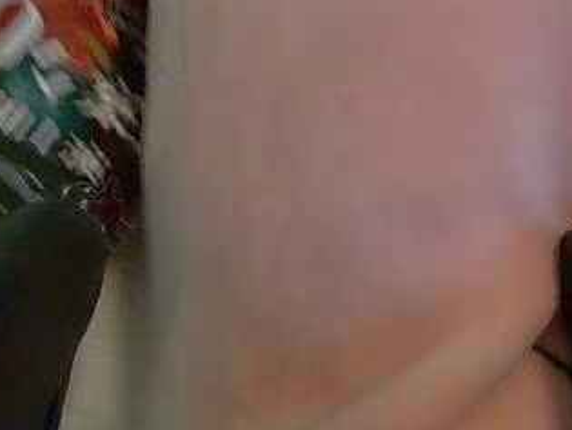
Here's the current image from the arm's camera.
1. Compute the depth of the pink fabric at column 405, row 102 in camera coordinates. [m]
About 0.100 m.
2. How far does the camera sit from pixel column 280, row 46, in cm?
About 10.6 cm.
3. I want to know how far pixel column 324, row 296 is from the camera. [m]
About 0.093 m.
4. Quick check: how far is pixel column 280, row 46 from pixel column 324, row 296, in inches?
About 1.5 in.
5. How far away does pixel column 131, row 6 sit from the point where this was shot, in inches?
About 7.5 in.
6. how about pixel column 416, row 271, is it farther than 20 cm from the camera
No.
